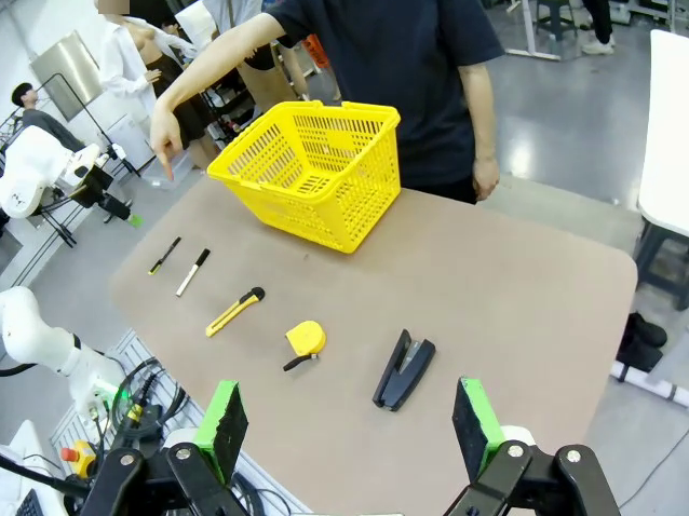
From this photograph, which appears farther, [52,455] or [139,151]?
[139,151]

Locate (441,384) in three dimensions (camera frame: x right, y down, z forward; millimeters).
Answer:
(139, 182, 530)

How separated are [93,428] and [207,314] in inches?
19.95

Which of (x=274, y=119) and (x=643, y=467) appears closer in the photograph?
(x=274, y=119)

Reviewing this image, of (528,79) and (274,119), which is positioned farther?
(528,79)

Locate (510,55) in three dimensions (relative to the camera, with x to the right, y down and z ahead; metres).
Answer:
(1.454, -1.791, 2.907)

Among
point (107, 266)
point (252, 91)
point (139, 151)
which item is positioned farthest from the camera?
point (139, 151)

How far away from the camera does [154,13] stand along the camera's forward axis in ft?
8.095

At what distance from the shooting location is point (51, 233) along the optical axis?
344.9cm

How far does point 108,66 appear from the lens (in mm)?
1807

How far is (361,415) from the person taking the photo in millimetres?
543

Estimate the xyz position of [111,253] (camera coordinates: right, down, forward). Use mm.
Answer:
(-2020, -53, 2981)

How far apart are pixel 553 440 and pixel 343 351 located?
35.2 centimetres

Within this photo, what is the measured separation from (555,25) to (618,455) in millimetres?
3372

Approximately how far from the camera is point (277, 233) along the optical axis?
2.845 ft

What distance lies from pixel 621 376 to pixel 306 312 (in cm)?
123.3

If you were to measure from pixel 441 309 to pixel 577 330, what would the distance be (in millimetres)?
220

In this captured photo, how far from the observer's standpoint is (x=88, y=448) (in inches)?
30.49

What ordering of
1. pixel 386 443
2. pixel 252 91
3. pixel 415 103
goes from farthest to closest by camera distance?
pixel 252 91 → pixel 415 103 → pixel 386 443

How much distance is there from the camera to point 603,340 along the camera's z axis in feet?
1.559

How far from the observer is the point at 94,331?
2396 millimetres

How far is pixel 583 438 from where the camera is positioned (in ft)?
1.330

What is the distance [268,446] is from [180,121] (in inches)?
84.68
